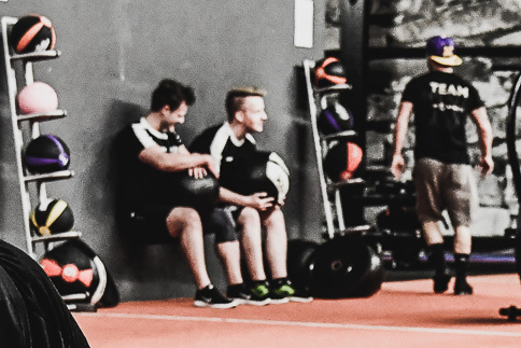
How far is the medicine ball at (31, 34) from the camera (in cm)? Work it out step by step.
Opposite edges: (7, 35), (56, 35)
Physical size ≈ 27.1 cm
Size in pixels = 56 - 7 = 49 px
Focal length ≈ 1540 px
Depth = focal length × physical size / size in pixels = 1540 × 27.1 / 49 = 851.7 cm
